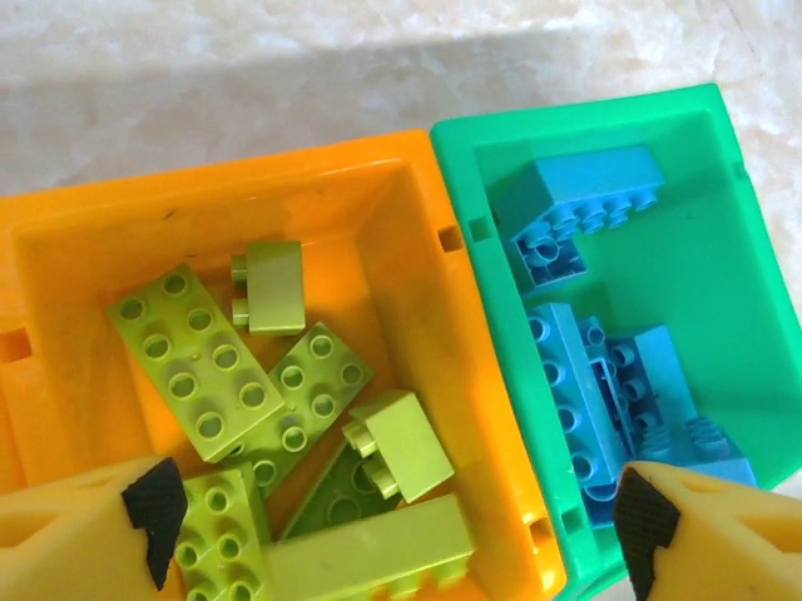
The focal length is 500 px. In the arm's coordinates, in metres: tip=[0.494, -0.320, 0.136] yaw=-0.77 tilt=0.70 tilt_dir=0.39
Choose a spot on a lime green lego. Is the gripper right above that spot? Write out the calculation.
Lime green lego: at (218, 393)
Where the gripper would land: (312, 437)
Gap right in the image ≈ -0.035 m
Gap up in the image ≈ 0.016 m
Image right, in the arm's axes = (cos(yaw), sin(yaw)) = (cos(-0.77), sin(-0.77)) = (0.718, -0.696)
Image up, in the arm's axes = (-sin(yaw), cos(yaw)) = (0.696, 0.718)
Move = gap right × image right + gap up × image up = -0.035 × (0.718, -0.696) + 0.016 × (0.696, 0.718) = (-0.014, 0.036) m
Goal = tip + move = (0.494, -0.320) + (-0.014, 0.036) = (0.480, -0.284) m
Length of the move = √((-0.014)² + 0.036²) = 0.039 m
Lined up (within 0.02 m)? 0.039 ≥ 0.02, so no
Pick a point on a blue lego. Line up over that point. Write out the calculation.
Blue lego: at (597, 450)
Where the gripper would land: (312, 437)
Gap right in the image ≈ 0.087 m
Gap up in the image ≈ -0.001 m
Image right, in the arm's axes = (cos(yaw), sin(yaw)) = (cos(-0.77), sin(-0.77)) = (0.718, -0.696)
Image up, in the arm's axes = (-sin(yaw), cos(yaw)) = (0.696, 0.718)
Move = gap right × image right + gap up × image up = 0.087 × (0.718, -0.696) + (-0.001) × (0.696, 0.718) = (0.062, -0.061) m
Goal = tip + move = (0.494, -0.320) + (0.062, -0.061) = (0.556, -0.381) m
Length of the move = √(0.062² + (-0.061)²) = 0.087 m
Lined up before moving (within 0.02 m)? 0.087 ≥ 0.02, so no
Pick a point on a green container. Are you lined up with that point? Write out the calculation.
Green container: at (689, 266)
Where the gripper would land: (312, 437)
Gap right in the image ≈ 0.147 m
Gap up in the image ≈ 0.071 m
Image right, in the arm's axes = (cos(yaw), sin(yaw)) = (cos(-0.77), sin(-0.77)) = (0.718, -0.696)
Image up, in the arm's axes = (-sin(yaw), cos(yaw)) = (0.696, 0.718)
Move = gap right × image right + gap up × image up = 0.147 × (0.718, -0.696) + 0.071 × (0.696, 0.718) = (0.155, -0.051) m
Goal = tip + move = (0.494, -0.320) + (0.155, -0.051) = (0.649, -0.371) m
Length of the move = √(0.155² + (-0.051)²) = 0.163 m
Lined up (within 0.02 m)? 0.163 ≥ 0.02, so no
